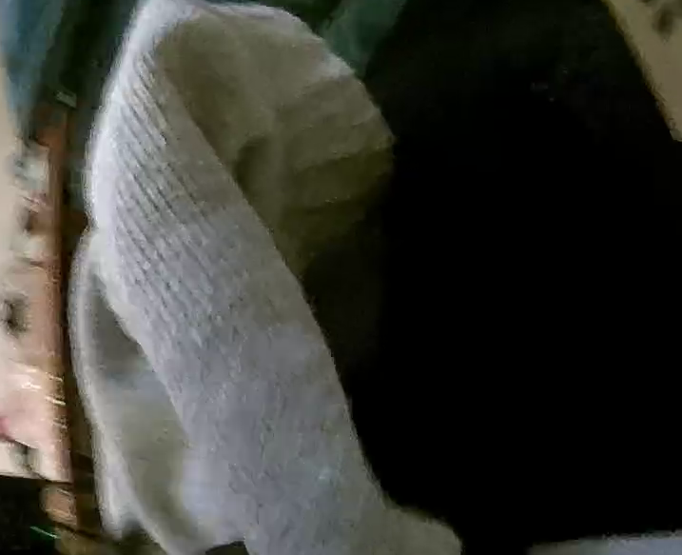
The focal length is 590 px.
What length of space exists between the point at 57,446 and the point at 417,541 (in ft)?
3.192

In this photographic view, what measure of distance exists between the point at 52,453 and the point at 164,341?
97.5 cm

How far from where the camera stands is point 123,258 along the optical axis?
90 mm

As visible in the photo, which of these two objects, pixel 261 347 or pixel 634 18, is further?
pixel 634 18

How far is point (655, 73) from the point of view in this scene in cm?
20.1

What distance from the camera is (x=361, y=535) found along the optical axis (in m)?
0.081

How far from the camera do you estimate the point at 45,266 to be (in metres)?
0.951

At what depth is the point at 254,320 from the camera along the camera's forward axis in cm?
8.7

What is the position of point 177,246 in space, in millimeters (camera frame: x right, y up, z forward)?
(-25, 5, 89)

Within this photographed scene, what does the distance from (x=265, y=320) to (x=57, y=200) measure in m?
1.021

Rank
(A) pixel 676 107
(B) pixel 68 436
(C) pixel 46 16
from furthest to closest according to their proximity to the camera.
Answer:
1. (B) pixel 68 436
2. (C) pixel 46 16
3. (A) pixel 676 107

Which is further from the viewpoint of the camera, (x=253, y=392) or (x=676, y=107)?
(x=676, y=107)

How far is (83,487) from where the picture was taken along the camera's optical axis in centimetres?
91.6

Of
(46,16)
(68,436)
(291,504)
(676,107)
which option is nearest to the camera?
(291,504)

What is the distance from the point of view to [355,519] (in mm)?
82

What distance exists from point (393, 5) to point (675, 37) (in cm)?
11.2

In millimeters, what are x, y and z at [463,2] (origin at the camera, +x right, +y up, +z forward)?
(45, 106, 204)

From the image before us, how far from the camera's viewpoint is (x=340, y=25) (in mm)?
229

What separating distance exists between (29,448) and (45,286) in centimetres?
34.1

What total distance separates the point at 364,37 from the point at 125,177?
163mm

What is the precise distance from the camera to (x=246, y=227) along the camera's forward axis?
92 millimetres

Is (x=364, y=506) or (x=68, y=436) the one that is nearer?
(x=364, y=506)

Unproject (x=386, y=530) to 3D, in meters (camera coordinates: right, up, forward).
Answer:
(0.007, -0.038, 0.083)
